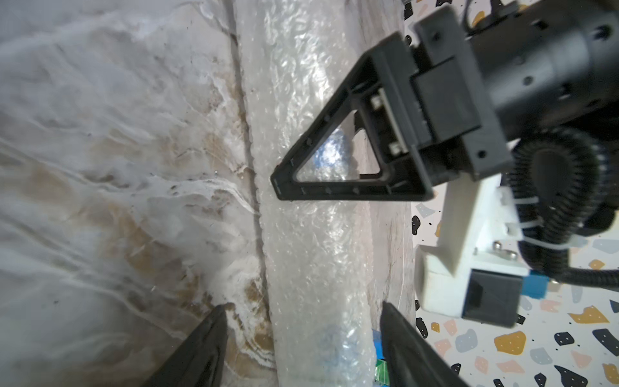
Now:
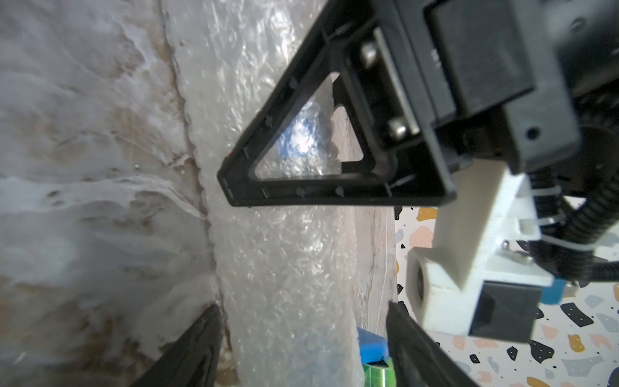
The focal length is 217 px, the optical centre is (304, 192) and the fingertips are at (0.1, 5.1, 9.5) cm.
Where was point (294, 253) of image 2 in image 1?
[322, 236]
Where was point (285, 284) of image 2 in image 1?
[314, 259]
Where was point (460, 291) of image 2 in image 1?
[452, 276]
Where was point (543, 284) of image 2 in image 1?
[521, 274]
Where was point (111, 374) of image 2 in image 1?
[195, 314]
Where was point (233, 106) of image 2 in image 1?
[284, 131]
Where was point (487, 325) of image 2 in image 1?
[477, 308]
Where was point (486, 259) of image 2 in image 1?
[473, 250]
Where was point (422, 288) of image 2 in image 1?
[423, 275]
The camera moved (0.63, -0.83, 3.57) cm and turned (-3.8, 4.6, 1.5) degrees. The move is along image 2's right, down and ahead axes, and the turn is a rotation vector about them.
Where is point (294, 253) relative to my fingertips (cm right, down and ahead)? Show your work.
Same point in image 1: (322, 236)
Lens distortion: small
Corrected for the turn = (322, 236) rotated by (3.8, -4.6, -1.5) degrees = (305, 221)
Disparity in y = 221 - 253 = -32 px
Pixels from centre = 221 - 192 = 29 px
Depth = (focal length · move down - pixels from centre · move ahead) / disparity = (217 · (-0.83) - 29 · 3.57) / (-32) = (-180.11 - 103.53) / (-32) = -283.64 / (-32) = 8.9 cm
Right of the camera ≈ -0.4 cm
Down from the camera ≈ 2.3 cm
From the fingertips = (right, down, depth) - fingertips = (-0.4, 2.3, 8.9) - (0.1, 5.1, 9.5) = (-0.5, -2.8, -0.6) cm
If I closed now, would that point be between the fingertips? no
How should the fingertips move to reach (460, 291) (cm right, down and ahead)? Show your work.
Same point in image 1: (452, 276)
Lens distortion: small
Corrected for the turn = (452, 276) rotated by (3.8, -4.6, -1.5) degrees = (427, 253)
Disparity in y = 253 - 291 = -38 px
Pixels from centre = 253 - 192 = 61 px
Depth = (focal length · move down - pixels from centre · move ahead) / disparity = (217 · (-0.83) - 61 · 3.57) / (-38) = (-180.11 - 217.77) / (-38) = -397.88 / (-38) = 10.5 cm
Right of the camera ≈ 7.6 cm
Down from the camera ≈ 4.5 cm
From the fingertips = (right, down, depth) - fingertips = (7.6, 4.5, 10.5) - (0.1, 5.1, 9.5) = (7.5, -0.6, 1.0) cm
If I closed now, would that point be between the fingertips? no
